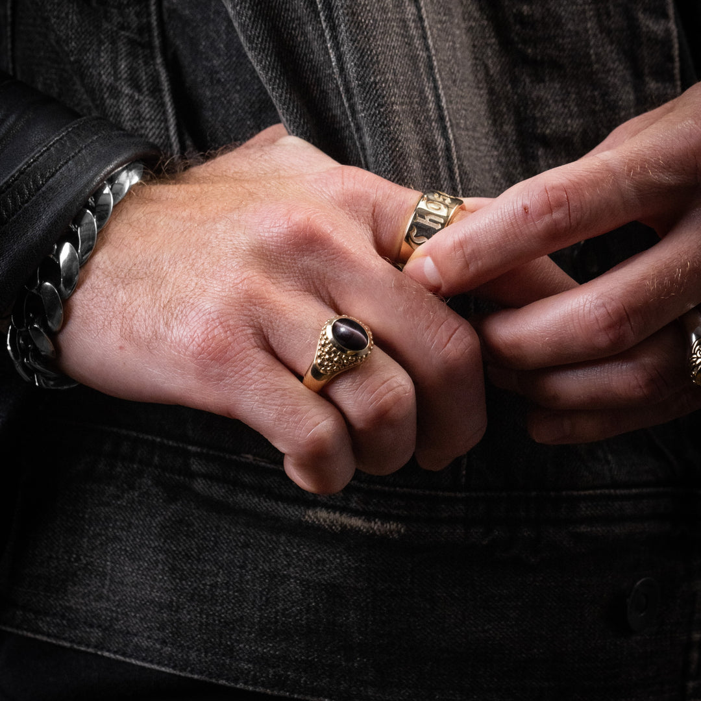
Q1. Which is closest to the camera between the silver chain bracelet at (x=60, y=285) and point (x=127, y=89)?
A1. The silver chain bracelet at (x=60, y=285).

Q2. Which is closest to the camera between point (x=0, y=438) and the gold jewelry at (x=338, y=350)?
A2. The gold jewelry at (x=338, y=350).

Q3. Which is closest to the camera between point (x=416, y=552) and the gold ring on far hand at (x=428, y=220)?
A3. The gold ring on far hand at (x=428, y=220).

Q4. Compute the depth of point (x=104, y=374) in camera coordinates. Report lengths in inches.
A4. 9.4 inches.

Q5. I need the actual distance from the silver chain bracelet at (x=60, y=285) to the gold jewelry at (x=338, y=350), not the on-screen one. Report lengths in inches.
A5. 3.4 inches.

